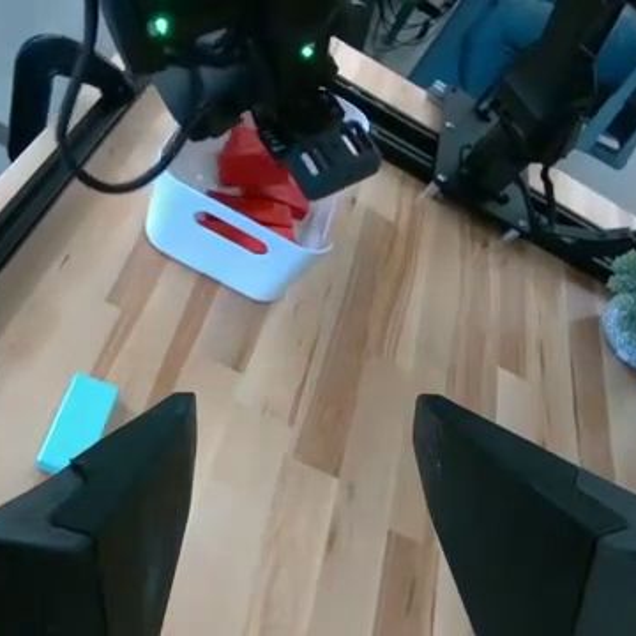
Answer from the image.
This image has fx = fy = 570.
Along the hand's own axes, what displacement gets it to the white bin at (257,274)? 1.6 cm to the left, then 5.9 cm down, then 32.7 cm forward
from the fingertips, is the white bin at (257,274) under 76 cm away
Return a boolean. true
